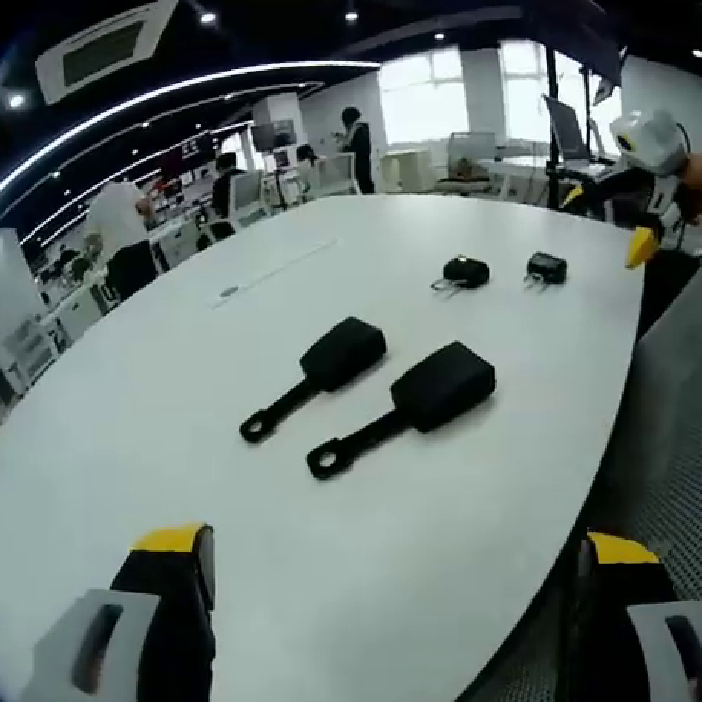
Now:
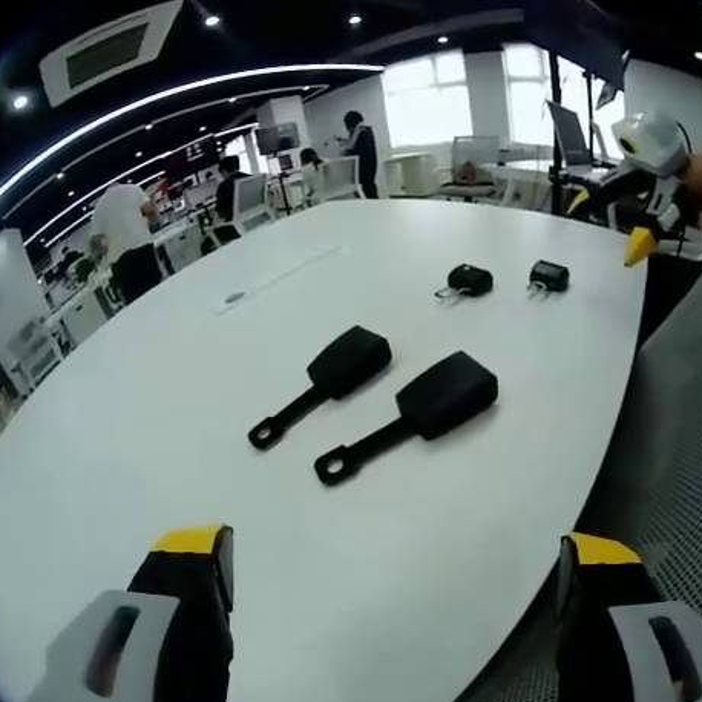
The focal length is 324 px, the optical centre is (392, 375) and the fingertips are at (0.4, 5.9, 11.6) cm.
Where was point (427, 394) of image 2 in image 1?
[422, 385]
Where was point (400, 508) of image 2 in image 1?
[394, 502]
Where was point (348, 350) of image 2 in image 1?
[342, 341]
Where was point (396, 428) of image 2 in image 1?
[390, 420]
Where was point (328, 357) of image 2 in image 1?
[321, 349]
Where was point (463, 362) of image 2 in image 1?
[460, 353]
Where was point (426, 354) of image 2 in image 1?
[422, 346]
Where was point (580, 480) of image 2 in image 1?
[580, 475]
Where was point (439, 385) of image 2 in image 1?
[434, 376]
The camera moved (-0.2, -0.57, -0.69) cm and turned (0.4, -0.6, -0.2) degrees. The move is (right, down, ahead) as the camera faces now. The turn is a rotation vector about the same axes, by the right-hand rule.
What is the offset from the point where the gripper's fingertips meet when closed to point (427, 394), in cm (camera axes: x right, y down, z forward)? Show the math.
Match in image 1: (422, 385)
Lens distortion: small
With the camera's turn undone = (422, 385) rotated by (-0.4, 0.6, 0.2) degrees = (425, 387)
Shift in y = 387 − 394 = -7 px, too small to triangulate
Depth by eye ≈ 25.3 cm
Right of the camera = (x − centre x) × depth ÷ focal length = (427 − 392) × 25.3 ÷ 324 = 2.7 cm
Down from the camera = (y − centre y) × depth ÷ focal length = (394 − 375) × 25.3 ÷ 324 = 1.5 cm
Offset = (right, down, depth) − fingertips = (2.7, 1.5, 25.3) − (0.4, 5.9, 11.6) = (2.3, -4.4, 13.7) cm
If I closed now, would that point be between the fingertips? no
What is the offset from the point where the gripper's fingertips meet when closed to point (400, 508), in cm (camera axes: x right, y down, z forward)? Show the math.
Match in image 1: (394, 502)
Lens distortion: small
With the camera's turn undone = (394, 502) rotated by (-0.4, 0.6, 0.2) degrees = (397, 505)
Shift in x = 397 − 400 = -3 px, too small to triangulate
Depth by eye ≈ 20.9 cm
Right of the camera ≈ 0.6 cm
Down from the camera ≈ 9.1 cm
Offset = (right, down, depth) − fingertips = (0.6, 9.1, 20.9) − (0.4, 5.9, 11.6) = (0.2, 3.2, 9.3) cm
If I closed now, would that point be between the fingertips? no
